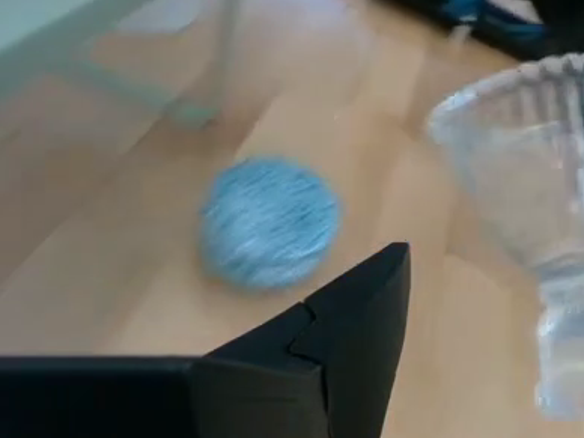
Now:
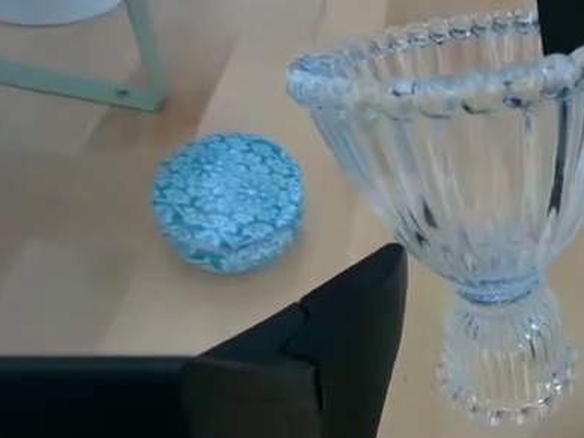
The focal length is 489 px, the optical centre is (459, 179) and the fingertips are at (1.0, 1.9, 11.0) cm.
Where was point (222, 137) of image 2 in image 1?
[272, 162]
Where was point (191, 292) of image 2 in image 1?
[213, 302]
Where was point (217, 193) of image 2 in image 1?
[265, 210]
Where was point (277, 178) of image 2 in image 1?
[319, 207]
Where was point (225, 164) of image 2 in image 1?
[274, 186]
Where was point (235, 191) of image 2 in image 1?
[281, 212]
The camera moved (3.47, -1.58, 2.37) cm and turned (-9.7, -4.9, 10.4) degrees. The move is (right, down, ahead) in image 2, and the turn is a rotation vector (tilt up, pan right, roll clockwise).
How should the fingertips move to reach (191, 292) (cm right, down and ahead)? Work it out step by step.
Match in image 1: (213, 302)
Lens distortion: small
Without the rotation = (213, 302) rotated by (9.7, 4.9, -10.4) degrees = (287, 250)
Shift in x = 287 - 191 = 96 px
Pixels from centre = 287 - 459 = -172 px
Depth = (focal length * move right - pixels from centre * move ahead) / shift = (489 * 3.47 - (-172) * 2.37) / 96 = (1696.83 - (-407.64)) / 96 = 2104.47 / 96 = 21.9 cm
Right of the camera ≈ -12.1 cm
Down from the camera ≈ 5.2 cm
Offset = (right, down, depth) - fingertips = (-12.1, 5.2, 21.9) - (1.0, 1.9, 11.0) = (-13.1, 3.3, 10.9) cm
Between the fingers? no
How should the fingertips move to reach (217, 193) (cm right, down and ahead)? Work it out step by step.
Match in image 1: (265, 210)
Lens distortion: small
Without the rotation = (265, 210) rotated by (9.7, 4.9, -10.4) degrees = (313, 158)
Shift in x = 313 - 217 = 96 px
Pixels from centre = 313 - 459 = -146 px
Depth = (focal length * move right - pixels from centre * move ahead) / shift = (489 * 3.47 - (-146) * 2.37) / 96 = (1696.83 - (-346.02)) / 96 = 2042.85 / 96 = 21.3 cm
Right of the camera = (x - centre x) * depth / focal length = (217 - 459) * 21.3 / 489 = -10.5 cm
Down from the camera = (y - centre y) * depth / focal length = (193 - 179) * 21.3 / 489 = 0.6 cm
Offset = (right, down, depth) - fingertips = (-10.5, 0.6, 21.3) - (1.0, 1.9, 11.0) = (-11.5, -1.3, 10.3) cm
Between the fingers? no
